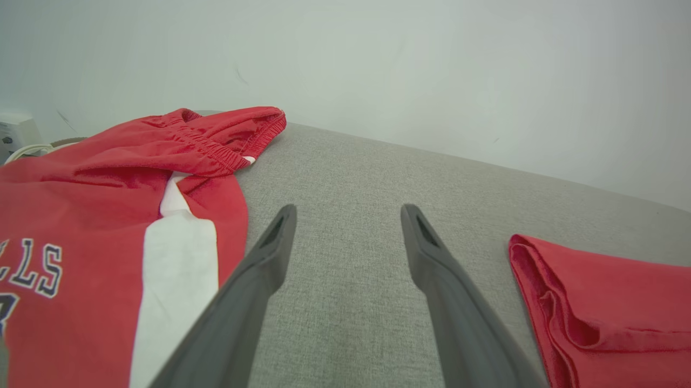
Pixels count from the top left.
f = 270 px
What's the range from the camera to the spot at pixel (92, 112)? Measure in centimetres.

56.1 centimeters

I need to know if the spot at pixel (449, 275) is closer than 3.2 centimeters to the camera.

nope

camera to the spot at pixel (392, 277) distance pls
Measure in centimetres.

17.8 centimeters

Say the depth of the spot at pixel (344, 66). Measure in centimetres.

50.0 centimeters

Would the spot at pixel (439, 100) be farther from the viewpoint than the spot at pixel (53, 216)?

yep

Has the spot at pixel (78, 224) got more than 31 centimeters of space between it and the camera?

nope

